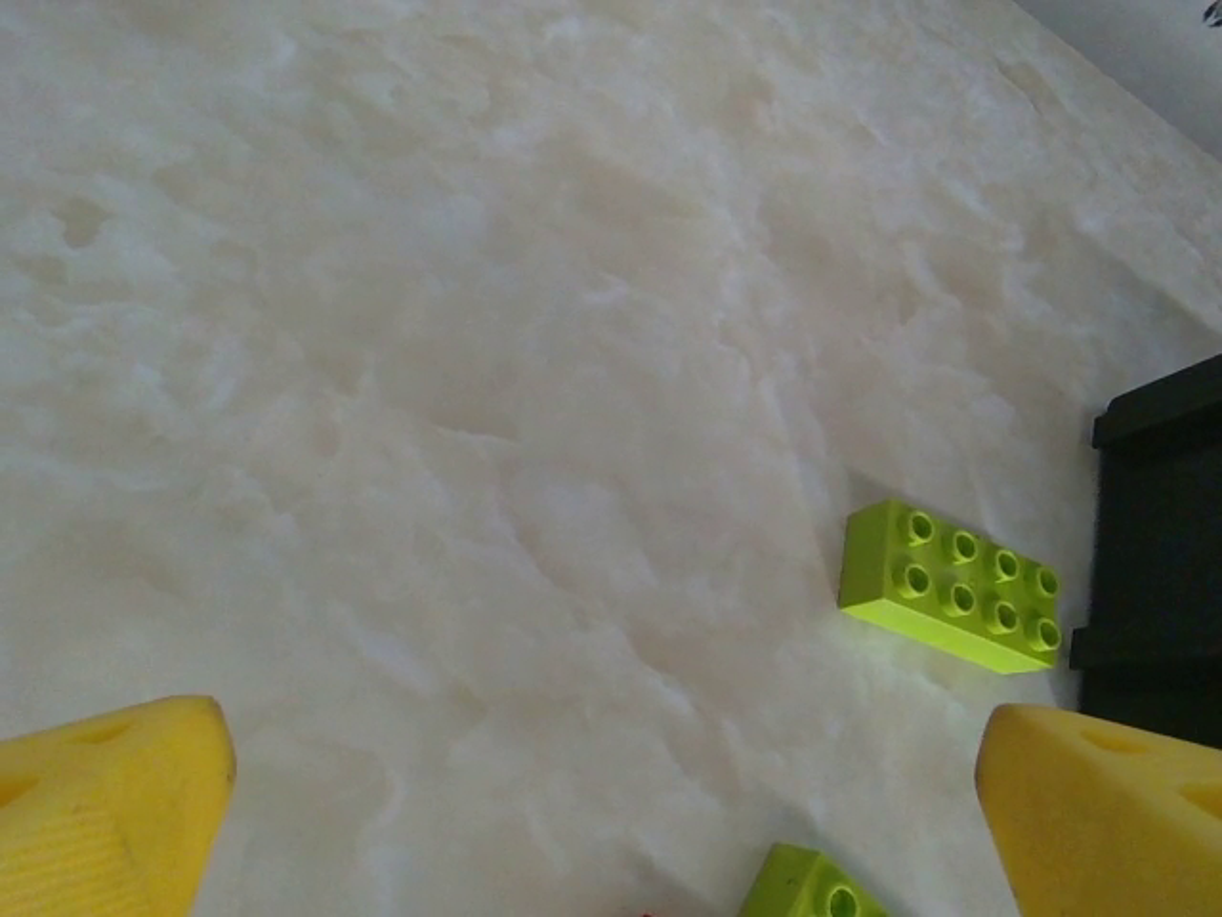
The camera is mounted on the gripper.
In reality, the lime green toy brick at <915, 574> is 35 mm wide.
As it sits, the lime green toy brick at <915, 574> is 23 mm tall.
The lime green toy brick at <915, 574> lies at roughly 209 mm from the camera.
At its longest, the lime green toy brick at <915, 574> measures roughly 67 mm.
